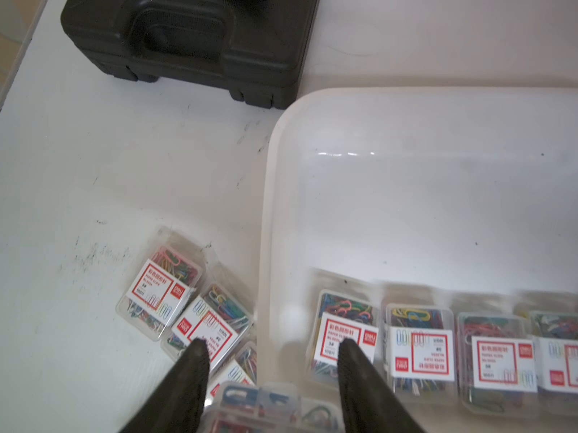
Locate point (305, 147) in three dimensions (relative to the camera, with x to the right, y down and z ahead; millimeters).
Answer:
(17, -67, 254)

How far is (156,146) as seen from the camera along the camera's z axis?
258 mm

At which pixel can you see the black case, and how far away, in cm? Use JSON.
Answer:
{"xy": [190, 44], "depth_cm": 24.4}

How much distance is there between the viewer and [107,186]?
9.82 inches

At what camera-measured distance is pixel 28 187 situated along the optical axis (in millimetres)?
248

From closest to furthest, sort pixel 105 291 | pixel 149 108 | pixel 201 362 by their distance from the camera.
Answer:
pixel 201 362 < pixel 105 291 < pixel 149 108

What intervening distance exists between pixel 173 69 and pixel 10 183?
223 millimetres

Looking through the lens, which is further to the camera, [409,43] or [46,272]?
[409,43]

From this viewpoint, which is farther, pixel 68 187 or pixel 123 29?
pixel 68 187

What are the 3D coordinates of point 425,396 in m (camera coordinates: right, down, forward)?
(0.109, 0.136, 0.202)

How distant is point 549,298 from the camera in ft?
0.762

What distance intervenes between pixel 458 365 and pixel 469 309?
0.167 feet

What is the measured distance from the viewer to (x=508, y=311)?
230 millimetres

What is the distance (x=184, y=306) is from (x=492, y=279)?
282 mm

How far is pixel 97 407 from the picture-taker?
0.212m

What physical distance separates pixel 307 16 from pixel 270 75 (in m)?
0.059

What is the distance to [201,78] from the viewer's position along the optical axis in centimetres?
23.4

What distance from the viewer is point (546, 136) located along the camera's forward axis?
8.64 inches

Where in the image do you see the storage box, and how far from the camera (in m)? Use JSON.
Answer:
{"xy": [453, 210], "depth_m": 0.244}
